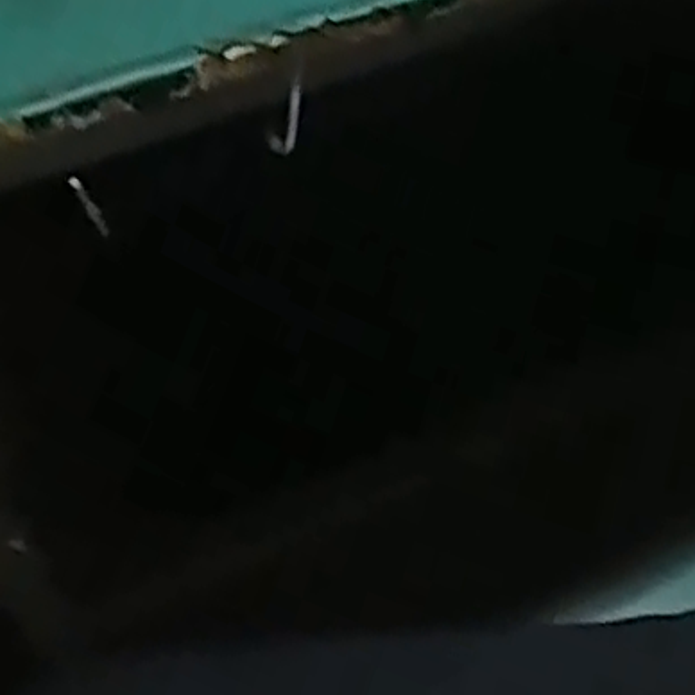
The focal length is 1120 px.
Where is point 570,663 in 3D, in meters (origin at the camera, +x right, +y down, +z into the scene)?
(0.097, 0.136, 0.496)

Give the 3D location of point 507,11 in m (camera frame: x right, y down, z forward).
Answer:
(0.084, -0.176, 0.568)

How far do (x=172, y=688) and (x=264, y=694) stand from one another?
0.135 feet

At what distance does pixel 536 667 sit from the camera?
497 mm

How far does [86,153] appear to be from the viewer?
527mm

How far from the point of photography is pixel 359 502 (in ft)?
3.102

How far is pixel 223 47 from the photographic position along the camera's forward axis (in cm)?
51.2

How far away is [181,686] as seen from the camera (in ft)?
1.706

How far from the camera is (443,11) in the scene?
543 mm

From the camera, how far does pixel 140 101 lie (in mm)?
508

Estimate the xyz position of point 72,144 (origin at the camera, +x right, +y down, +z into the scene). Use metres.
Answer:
(-0.125, -0.093, 0.514)

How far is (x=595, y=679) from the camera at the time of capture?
49.0 centimetres

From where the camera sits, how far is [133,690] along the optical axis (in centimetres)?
52.4
